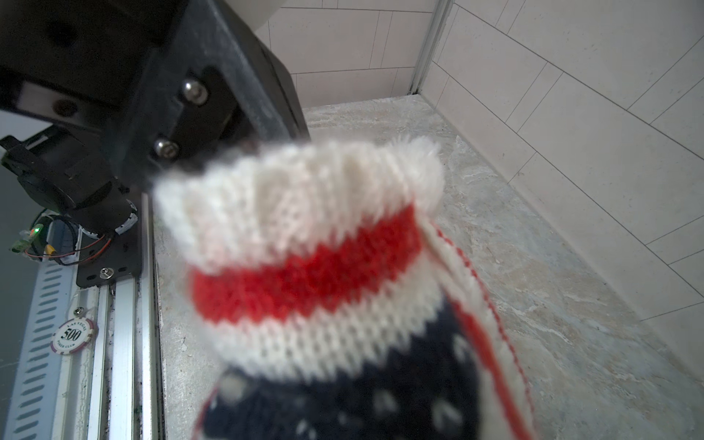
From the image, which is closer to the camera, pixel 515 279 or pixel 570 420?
pixel 570 420

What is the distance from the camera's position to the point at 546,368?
35.8cm

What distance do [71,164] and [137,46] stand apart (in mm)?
309

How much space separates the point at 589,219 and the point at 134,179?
678 millimetres

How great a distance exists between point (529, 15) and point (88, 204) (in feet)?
2.635

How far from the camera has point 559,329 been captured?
1.293 ft

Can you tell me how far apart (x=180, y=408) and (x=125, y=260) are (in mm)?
209

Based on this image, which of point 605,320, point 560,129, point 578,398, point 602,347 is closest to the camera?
point 578,398

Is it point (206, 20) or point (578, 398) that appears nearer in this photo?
point (206, 20)

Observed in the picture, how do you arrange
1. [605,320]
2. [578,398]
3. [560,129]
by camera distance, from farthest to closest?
[560,129] → [605,320] → [578,398]

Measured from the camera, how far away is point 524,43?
504 mm

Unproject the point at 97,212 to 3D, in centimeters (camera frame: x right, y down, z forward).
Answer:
(-32.6, -3.2, 33.5)

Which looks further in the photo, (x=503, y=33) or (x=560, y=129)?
(x=503, y=33)

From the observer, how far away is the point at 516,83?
1.748ft

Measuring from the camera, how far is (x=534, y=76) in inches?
19.80

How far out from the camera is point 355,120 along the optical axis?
2.056ft

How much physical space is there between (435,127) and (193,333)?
683 mm

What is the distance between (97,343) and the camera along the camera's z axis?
302 millimetres

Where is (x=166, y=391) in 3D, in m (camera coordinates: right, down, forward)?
(-0.201, 0.167, 0.288)

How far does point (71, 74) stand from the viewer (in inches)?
2.99

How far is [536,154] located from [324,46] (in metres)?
0.542

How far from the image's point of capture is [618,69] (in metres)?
0.400

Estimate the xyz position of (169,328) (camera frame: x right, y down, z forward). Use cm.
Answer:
(-22.2, 11.1, 32.3)
